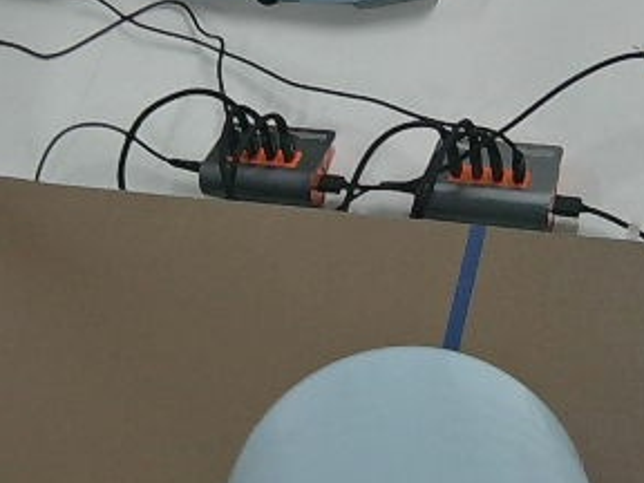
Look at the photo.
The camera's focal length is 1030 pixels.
Q: Which one is closer to the lens, pixel column 365, row 59 or pixel column 65, row 264, in this image?
A: pixel column 65, row 264
Q: From where this photo was taken, how far away is pixel column 452, row 175 in cm? Just the number.
A: 72
Q: Quick check: how far is pixel column 486, row 419 from pixel column 423, row 231 in cm? Just the number.
A: 47
Q: Check whether pixel column 423, row 231 lies at a greater depth than pixel column 126, row 59.
A: nope
